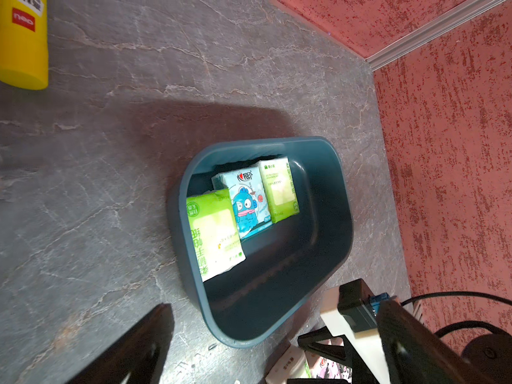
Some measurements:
The horizontal direction the light green pack located at (x=219, y=253) must move in the image to reach the yellow tube is left.
Considering only the image's vertical axis, the way the yellow tube lies from the light green pack located at (x=219, y=253) is up.
the yellow tube is the destination; in depth from the camera, the pale blue pocket tissue pack located at (x=243, y=183) goes closer
